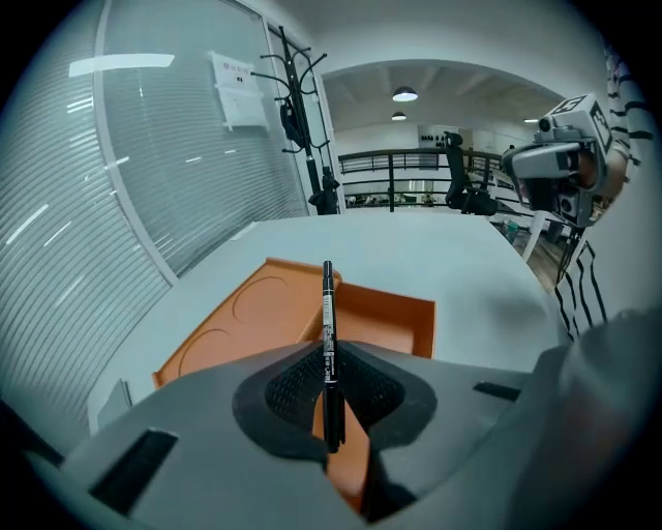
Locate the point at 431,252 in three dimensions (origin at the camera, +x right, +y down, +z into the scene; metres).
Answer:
(0.237, -0.030, 0.323)

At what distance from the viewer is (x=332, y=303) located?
13.1 cm

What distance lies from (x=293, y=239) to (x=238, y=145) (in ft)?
2.15

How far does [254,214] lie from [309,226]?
45.3 centimetres

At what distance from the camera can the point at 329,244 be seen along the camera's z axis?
0.43 m

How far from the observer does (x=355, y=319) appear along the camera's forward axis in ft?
0.72

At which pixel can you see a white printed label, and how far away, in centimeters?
[329,322], 12.3 centimeters

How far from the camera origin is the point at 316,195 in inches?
33.76

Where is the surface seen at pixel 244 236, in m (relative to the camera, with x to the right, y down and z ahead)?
(-0.367, -0.123, 0.622)

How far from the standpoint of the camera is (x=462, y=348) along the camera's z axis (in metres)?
0.16

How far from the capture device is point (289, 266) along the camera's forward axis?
0.24m

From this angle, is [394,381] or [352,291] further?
[352,291]

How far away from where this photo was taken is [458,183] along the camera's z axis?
50.72 inches

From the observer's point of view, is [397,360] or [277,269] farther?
[277,269]

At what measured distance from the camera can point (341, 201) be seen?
2.25 m

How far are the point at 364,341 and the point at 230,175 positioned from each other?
86.9 centimetres

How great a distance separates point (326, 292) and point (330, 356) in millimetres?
53
